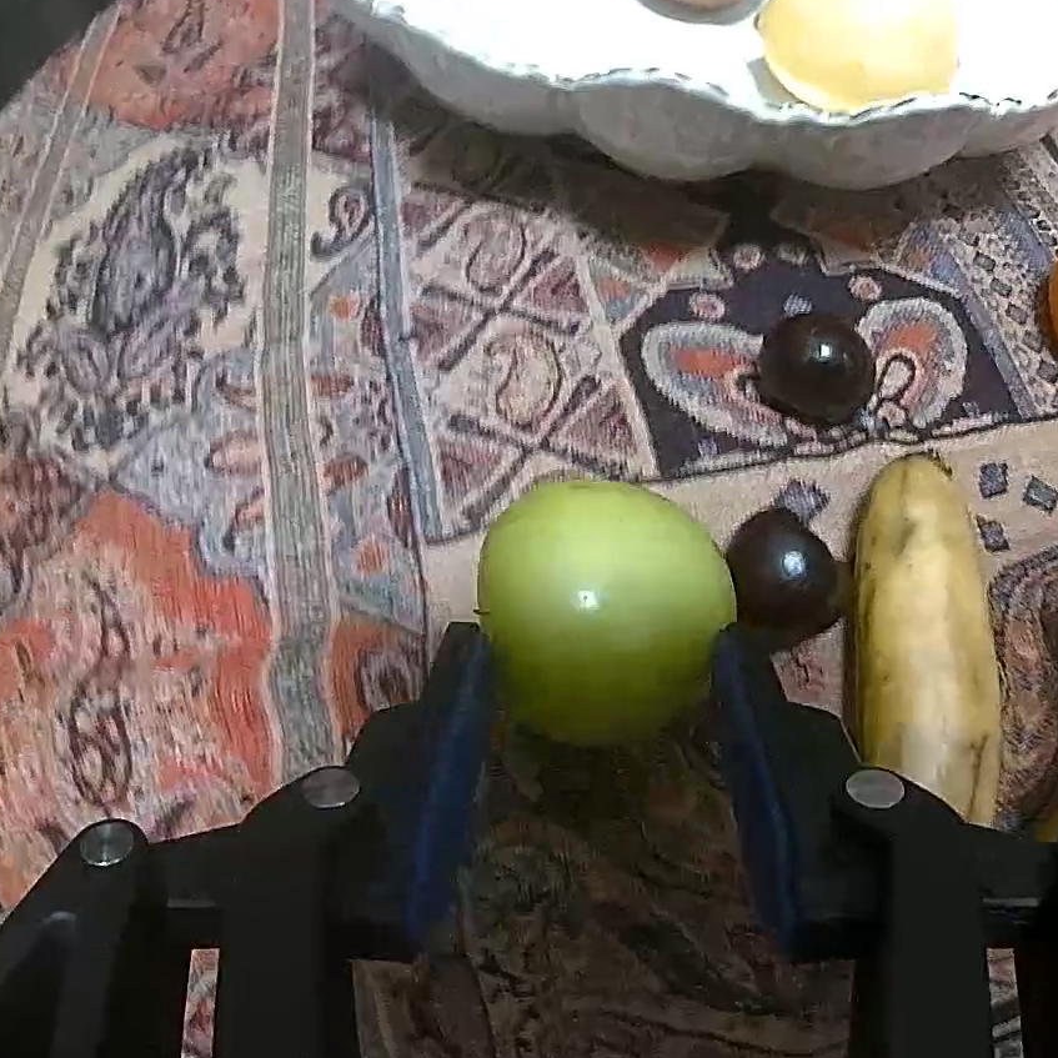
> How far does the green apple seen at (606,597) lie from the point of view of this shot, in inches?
about 4.5 in
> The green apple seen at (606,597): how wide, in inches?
about 1.6 in
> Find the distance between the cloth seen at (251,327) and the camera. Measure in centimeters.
about 19.3 cm
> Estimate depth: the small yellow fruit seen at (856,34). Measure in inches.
about 7.3 in
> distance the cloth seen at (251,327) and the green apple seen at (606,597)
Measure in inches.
about 5.4 in
